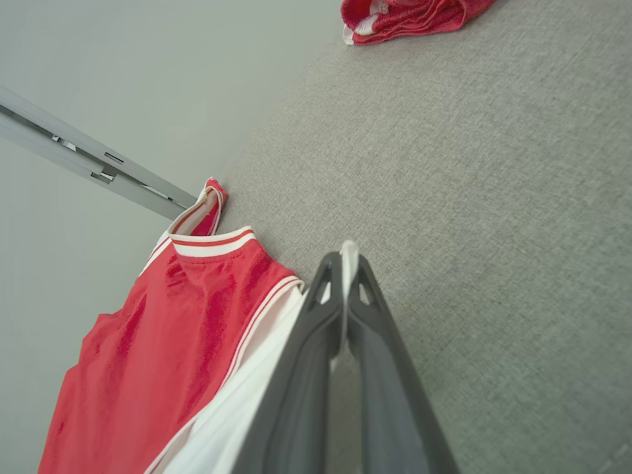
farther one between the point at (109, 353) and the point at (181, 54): the point at (181, 54)
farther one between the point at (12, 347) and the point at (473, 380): the point at (12, 347)
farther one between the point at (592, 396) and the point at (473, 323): the point at (473, 323)
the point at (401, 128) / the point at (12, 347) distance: 1019 mm
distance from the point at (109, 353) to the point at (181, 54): 573 mm
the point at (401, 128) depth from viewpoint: 183 mm
